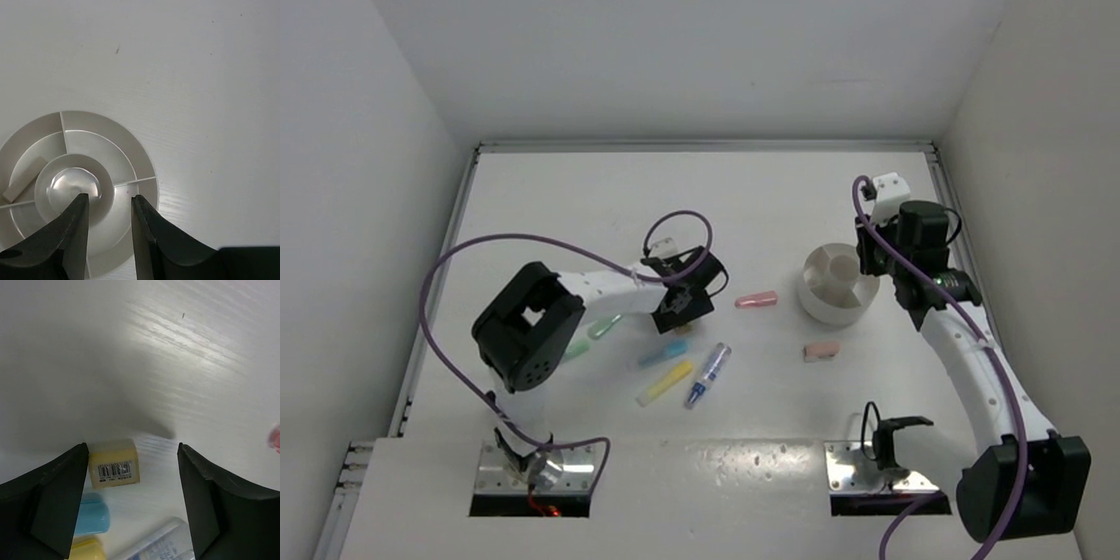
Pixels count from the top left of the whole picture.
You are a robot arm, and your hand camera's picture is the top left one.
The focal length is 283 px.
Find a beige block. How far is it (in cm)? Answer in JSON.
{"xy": [23, 179], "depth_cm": 25.5}
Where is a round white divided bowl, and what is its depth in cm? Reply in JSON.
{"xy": [116, 128], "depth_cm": 26.2}
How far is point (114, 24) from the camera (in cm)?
36.9
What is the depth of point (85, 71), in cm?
35.4
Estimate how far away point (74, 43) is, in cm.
35.7
